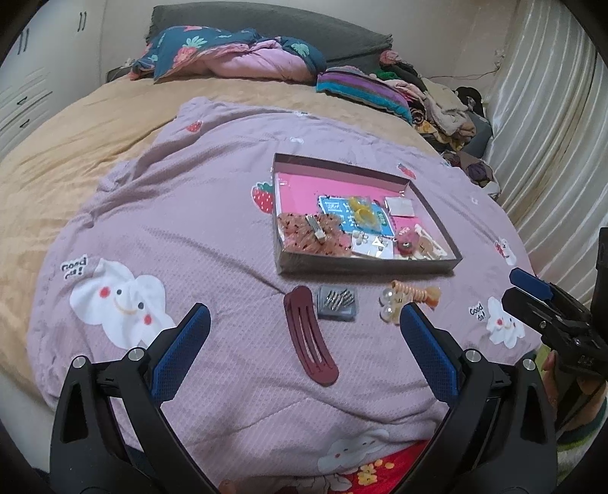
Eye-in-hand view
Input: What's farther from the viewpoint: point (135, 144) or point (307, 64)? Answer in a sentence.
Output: Point (307, 64) is further away.
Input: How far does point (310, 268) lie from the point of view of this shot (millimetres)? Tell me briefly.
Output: Roughly 270 millimeters.
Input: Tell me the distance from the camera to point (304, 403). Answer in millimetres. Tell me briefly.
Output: Depth: 179 millimeters.
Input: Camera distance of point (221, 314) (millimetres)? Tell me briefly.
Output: 221 millimeters.
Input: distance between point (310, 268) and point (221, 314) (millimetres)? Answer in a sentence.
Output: It comes to 113 millimeters.
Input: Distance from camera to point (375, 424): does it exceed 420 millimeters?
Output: No
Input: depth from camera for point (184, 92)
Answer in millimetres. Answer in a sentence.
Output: It's 735 millimeters away.
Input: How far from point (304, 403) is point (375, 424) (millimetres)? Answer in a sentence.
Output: It comes to 90 millimeters.
